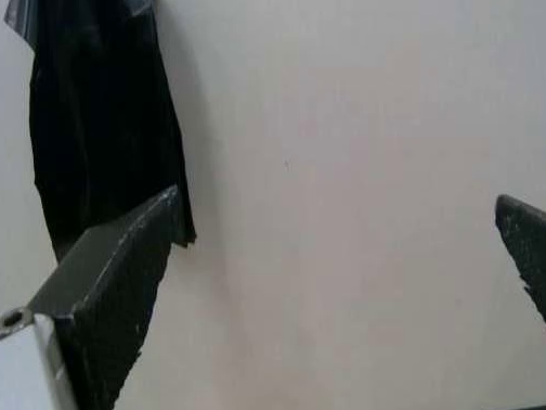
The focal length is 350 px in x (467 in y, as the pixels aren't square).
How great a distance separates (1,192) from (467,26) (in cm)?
72.5

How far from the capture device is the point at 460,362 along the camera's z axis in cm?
55.1

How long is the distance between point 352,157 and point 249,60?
6.99 inches

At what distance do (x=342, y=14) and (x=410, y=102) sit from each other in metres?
0.13

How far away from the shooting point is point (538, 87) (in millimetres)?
434

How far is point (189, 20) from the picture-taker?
480 millimetres

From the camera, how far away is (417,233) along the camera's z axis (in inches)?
20.14

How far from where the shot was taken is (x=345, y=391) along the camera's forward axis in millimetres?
599

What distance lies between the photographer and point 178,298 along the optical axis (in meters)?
0.60

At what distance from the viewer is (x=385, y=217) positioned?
51.3 centimetres

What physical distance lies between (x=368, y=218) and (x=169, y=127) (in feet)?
0.97

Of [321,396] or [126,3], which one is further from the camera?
[321,396]

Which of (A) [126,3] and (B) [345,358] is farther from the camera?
(B) [345,358]

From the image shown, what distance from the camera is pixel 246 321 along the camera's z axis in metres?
0.59

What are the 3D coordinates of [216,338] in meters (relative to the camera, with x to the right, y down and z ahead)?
(-0.096, 0.170, 0.611)

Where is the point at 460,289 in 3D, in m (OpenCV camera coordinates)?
(0.289, 0.097, 0.522)

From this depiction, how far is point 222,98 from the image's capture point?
19.85 inches

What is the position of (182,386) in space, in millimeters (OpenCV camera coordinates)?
(-160, 242, 642)

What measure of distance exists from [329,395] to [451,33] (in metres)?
0.47

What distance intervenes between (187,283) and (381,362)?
336mm
